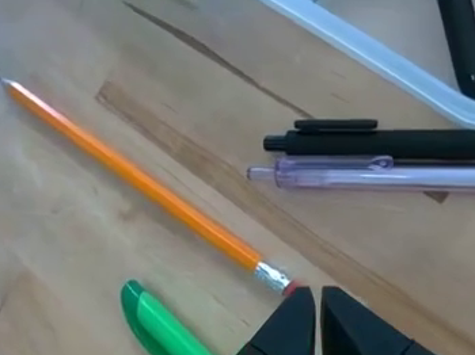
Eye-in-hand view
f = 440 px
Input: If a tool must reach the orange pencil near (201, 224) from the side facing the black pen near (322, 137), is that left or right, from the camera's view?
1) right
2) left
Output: 1)
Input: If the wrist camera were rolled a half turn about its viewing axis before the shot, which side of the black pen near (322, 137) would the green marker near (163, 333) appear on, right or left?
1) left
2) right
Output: 2)
